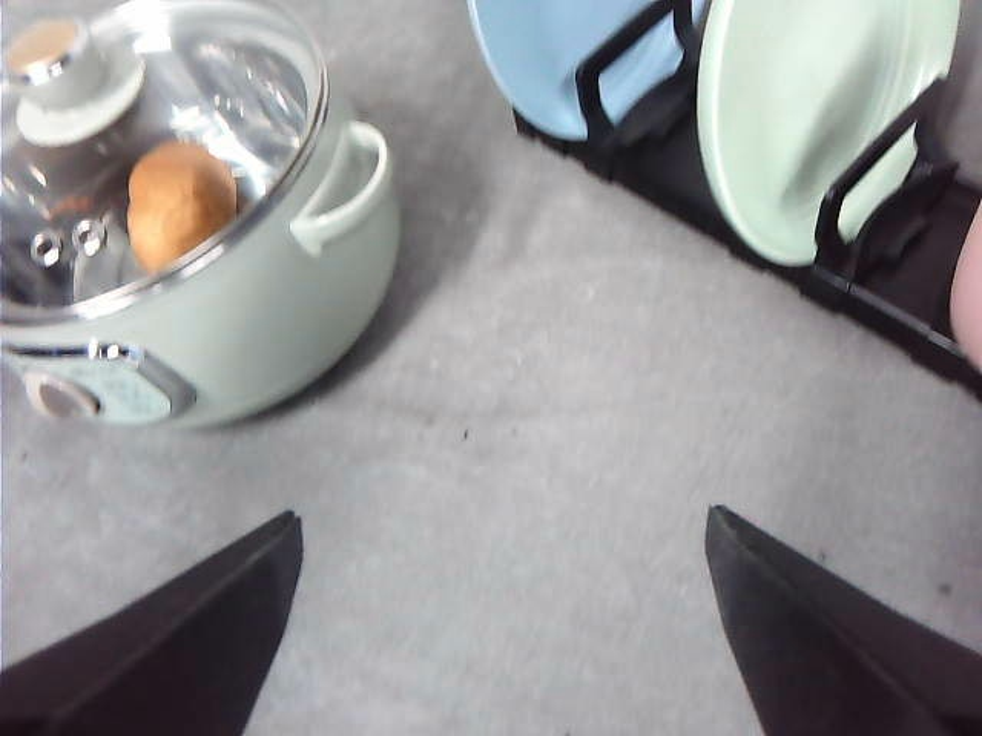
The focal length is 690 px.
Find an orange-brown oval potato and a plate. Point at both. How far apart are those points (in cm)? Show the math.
Orange-brown oval potato: pixel (181, 190), depth ≈ 41.0 cm
Plate: pixel (806, 80), depth ≈ 38.0 cm
Difference across the image ≈ 35.8 cm
Depth difference = 41.0 - 38.0 = 3.0 cm
Total distance = sqrt(difference across the image^2 + depth difference^2) = sqrt(35.8^2 + 3.0^2) = 35.9 cm
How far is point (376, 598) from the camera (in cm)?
36.8
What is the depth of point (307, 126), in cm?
36.0
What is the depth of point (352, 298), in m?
0.40
